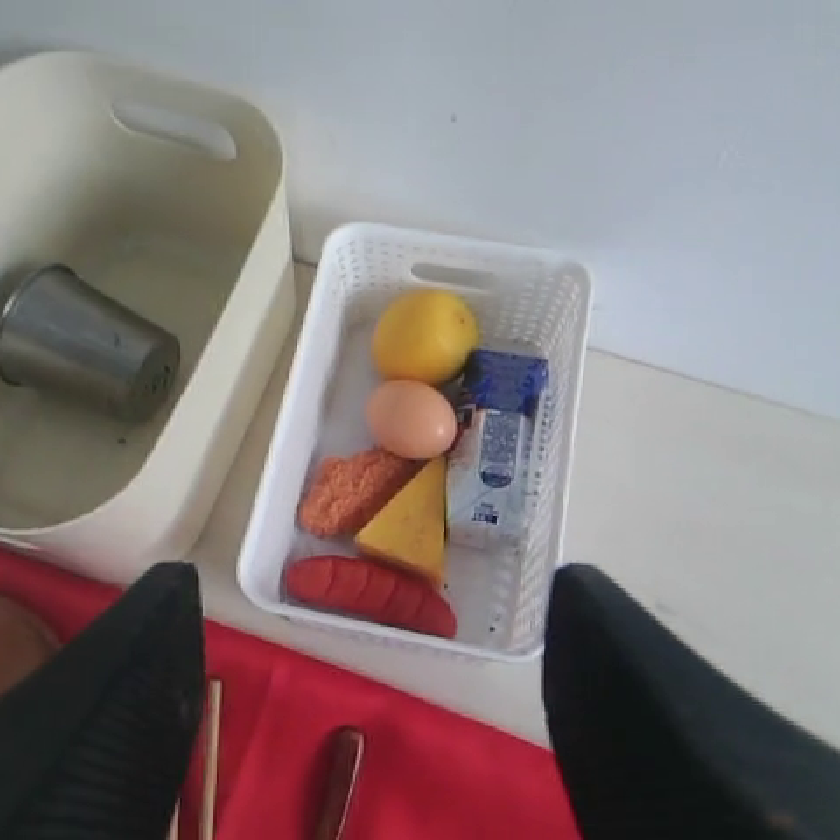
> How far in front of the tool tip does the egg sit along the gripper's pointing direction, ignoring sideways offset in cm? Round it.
Around 33 cm forward.
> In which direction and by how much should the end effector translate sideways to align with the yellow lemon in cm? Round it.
It's 4 cm right.
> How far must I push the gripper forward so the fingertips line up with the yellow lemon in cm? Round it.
Around 36 cm to go.
